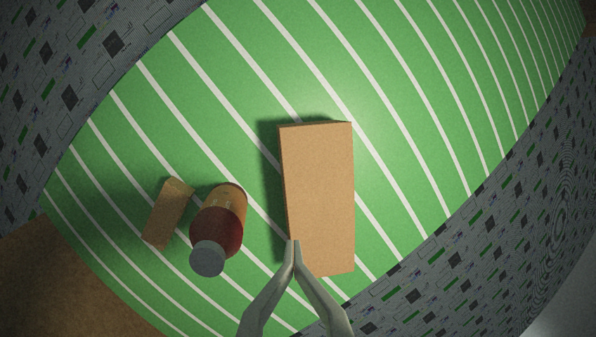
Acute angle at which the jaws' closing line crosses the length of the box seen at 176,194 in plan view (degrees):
56°
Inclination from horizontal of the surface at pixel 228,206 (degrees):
90°
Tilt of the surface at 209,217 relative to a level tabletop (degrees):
65°
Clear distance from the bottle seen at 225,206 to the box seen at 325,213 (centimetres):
4.8cm
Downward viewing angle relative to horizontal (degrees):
75°
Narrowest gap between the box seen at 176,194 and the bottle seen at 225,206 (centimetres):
2.1cm
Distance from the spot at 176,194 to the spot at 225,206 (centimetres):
9.3cm
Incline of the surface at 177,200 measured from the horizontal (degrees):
0°
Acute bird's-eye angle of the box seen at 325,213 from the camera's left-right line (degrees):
85°
